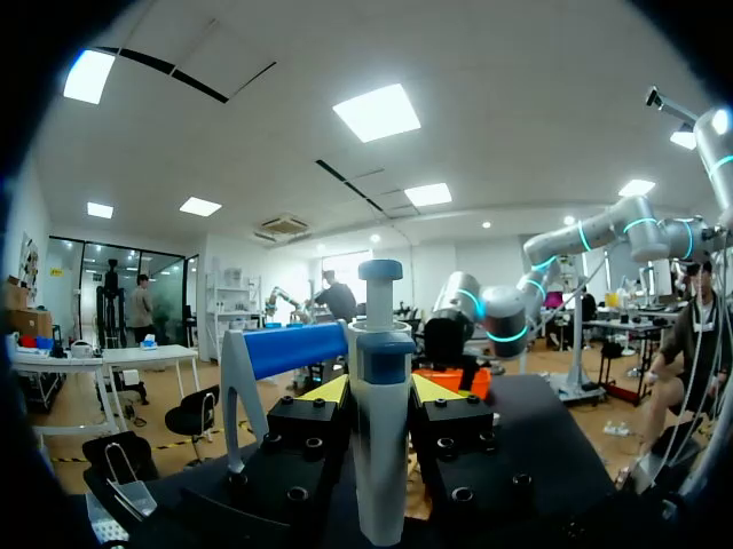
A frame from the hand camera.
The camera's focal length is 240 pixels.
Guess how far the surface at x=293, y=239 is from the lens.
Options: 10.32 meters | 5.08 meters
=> 5.08 meters
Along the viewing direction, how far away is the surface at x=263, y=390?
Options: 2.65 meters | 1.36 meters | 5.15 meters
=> 2.65 meters
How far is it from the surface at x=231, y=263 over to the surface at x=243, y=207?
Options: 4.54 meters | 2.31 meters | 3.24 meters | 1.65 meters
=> 1.65 meters
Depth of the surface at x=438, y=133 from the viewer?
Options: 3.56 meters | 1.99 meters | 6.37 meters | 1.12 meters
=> 1.99 meters
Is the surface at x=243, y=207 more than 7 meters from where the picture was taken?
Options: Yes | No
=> No
